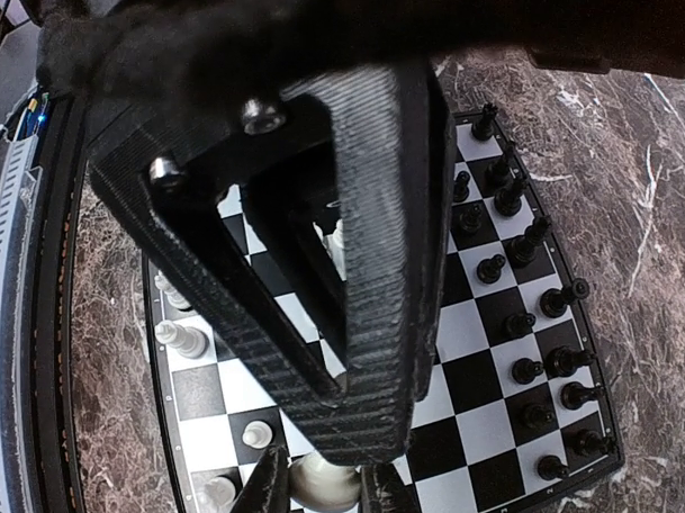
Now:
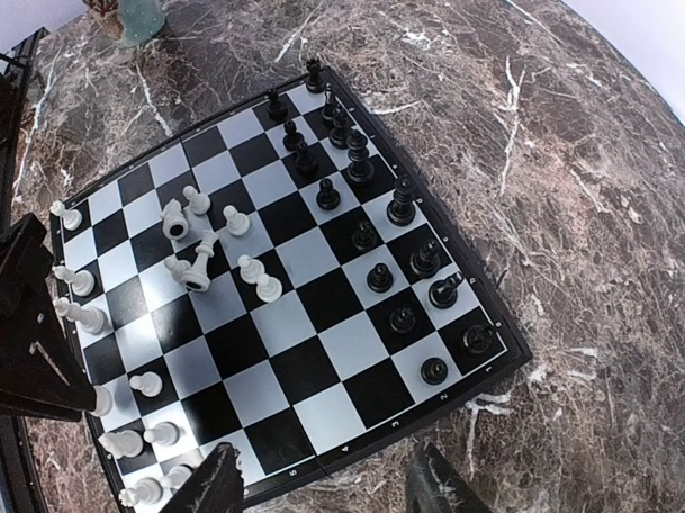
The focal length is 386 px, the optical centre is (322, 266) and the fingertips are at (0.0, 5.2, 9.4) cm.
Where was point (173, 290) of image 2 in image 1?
[303, 333]
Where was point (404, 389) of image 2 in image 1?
[520, 480]
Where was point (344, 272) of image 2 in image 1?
[492, 356]
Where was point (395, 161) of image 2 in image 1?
[553, 244]
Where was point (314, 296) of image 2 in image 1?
[459, 375]
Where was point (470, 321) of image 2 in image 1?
[588, 424]
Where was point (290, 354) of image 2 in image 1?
[425, 431]
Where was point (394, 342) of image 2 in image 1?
[522, 434]
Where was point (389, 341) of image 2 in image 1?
[518, 433]
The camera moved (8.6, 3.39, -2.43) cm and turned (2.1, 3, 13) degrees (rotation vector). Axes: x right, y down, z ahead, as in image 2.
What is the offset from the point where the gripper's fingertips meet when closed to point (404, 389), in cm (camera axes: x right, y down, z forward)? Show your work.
Match in image 1: (520, 480)
Lens distortion: too large to triangulate
Depth by eye ≈ 21.0 cm
Right of the camera ≈ 4.7 cm
Down from the camera ≈ 7.0 cm
From the fingertips = (right, down, depth) - fingertips = (4.7, 7.0, 21.0) - (0.0, 5.2, 9.4) = (4.7, 1.8, 11.6) cm
Between the fingers? no
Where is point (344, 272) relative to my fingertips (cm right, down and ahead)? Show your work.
Match in image 1: (492, 356)
Lens distortion: too large to triangulate
Depth by eye ≈ 23.7 cm
Right of the camera = (x - centre x) × depth / focal length = (344 - 322) × 23.7 / 386 = 1.4 cm
Down from the camera = (y - centre y) × depth / focal length = (272 - 266) × 23.7 / 386 = 0.4 cm
From the fingertips = (right, down, depth) - fingertips = (1.4, 0.4, 23.7) - (0.0, 5.2, 9.4) = (1.4, -4.8, 14.3) cm
Between the fingers? no
